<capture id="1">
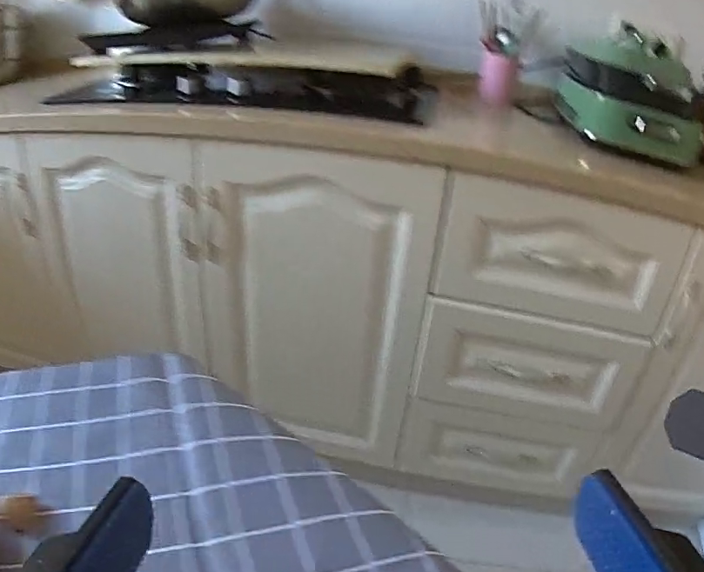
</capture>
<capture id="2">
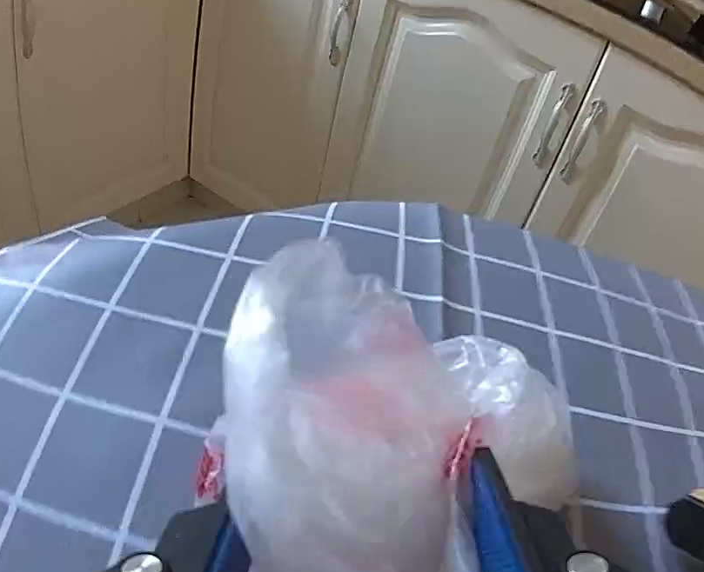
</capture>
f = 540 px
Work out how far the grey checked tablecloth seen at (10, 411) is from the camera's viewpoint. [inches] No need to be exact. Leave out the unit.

6

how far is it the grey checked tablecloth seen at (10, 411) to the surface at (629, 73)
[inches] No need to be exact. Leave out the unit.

30

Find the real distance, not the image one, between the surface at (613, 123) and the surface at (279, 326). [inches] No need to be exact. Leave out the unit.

28

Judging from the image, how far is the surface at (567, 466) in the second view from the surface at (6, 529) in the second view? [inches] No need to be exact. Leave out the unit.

6

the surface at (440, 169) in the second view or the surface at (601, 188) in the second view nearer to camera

surface at (601, 188) in the second view

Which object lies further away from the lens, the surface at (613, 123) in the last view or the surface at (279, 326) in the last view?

surface at (613, 123) in the last view

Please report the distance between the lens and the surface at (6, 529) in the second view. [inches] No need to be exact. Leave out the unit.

4

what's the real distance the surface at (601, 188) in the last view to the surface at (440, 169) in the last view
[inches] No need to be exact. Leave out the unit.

11

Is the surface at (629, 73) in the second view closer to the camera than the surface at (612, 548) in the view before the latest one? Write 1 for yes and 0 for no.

0

